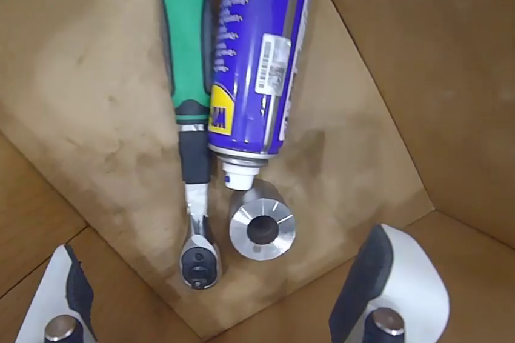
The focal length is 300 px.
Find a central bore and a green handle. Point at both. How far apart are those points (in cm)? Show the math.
Central bore: at (263, 227), depth ≈ 18.6 cm
Green handle: at (192, 95), depth ≈ 17.1 cm
Difference in the image plane ≈ 8.9 cm
Depth difference = 18.6 - 17.1 = 1.5 cm
Straight-line distance = sqrt(difference in the image plane^2 + depth difference^2) = sqrt(8.9^2 + 1.5^2) = 9.0 cm
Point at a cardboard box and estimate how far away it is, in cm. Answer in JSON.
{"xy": [486, 77], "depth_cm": 10.4}
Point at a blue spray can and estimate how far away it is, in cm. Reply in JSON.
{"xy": [258, 54], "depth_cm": 14.8}
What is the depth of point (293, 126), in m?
0.200
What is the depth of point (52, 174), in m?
0.212
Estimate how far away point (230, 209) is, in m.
0.198
